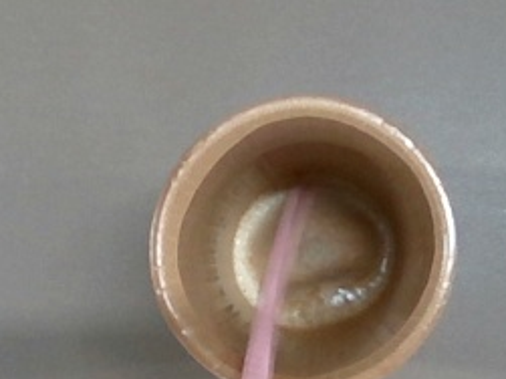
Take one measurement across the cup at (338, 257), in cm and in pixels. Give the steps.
Real size ≈ 8.1 cm
Opposite edges: (159, 205), (447, 289)
Size in pixels = sqrt((447 - 159)^2 + (289 - 205)^2) = 300 px
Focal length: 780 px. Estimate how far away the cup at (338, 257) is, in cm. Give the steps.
Distance = focal length * real size / size in pixels = 780 * 8.1 / 300 = 21.1 cm
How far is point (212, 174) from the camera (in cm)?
22.3
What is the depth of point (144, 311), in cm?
33.7
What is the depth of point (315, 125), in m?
0.223
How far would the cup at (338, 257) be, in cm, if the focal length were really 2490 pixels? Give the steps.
Distance = focal length * real size / size in pixels = 2490 * 8.1 / 300 = 67.2 cm
